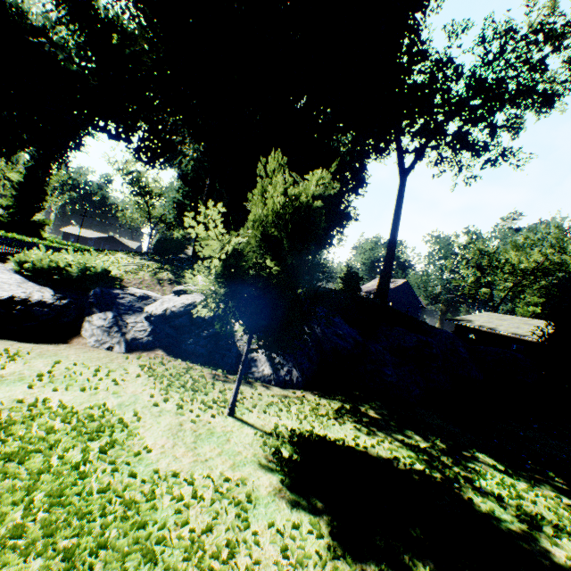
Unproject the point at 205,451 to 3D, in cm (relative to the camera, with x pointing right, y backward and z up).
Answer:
(-120, -430, -251)

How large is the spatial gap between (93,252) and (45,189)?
63878mm

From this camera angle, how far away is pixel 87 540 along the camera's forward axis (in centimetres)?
258

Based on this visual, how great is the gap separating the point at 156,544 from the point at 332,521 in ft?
6.68

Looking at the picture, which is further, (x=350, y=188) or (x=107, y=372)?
(x=350, y=188)

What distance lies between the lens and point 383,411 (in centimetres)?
790

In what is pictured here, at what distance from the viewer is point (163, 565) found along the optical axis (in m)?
2.54

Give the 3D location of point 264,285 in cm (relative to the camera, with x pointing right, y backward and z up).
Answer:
(-40, -544, 1)

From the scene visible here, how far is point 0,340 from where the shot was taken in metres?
6.47

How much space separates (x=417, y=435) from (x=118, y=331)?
8.14 metres

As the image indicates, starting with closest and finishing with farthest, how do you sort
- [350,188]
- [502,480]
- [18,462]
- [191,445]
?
[18,462], [191,445], [502,480], [350,188]

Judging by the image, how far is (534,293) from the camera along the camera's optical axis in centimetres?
6425

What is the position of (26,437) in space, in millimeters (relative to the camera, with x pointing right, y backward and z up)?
(-3344, -3684, -1963)

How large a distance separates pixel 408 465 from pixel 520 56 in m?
20.0

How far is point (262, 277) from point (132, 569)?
12.7 ft

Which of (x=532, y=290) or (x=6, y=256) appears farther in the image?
(x=532, y=290)

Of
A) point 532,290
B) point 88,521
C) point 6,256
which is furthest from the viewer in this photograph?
point 532,290

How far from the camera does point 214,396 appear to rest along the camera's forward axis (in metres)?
6.27

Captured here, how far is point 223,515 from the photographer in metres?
3.26

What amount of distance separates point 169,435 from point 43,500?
1.74 metres

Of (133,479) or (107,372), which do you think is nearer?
(133,479)

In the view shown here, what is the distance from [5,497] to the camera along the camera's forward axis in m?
2.76

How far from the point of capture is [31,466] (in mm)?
3232
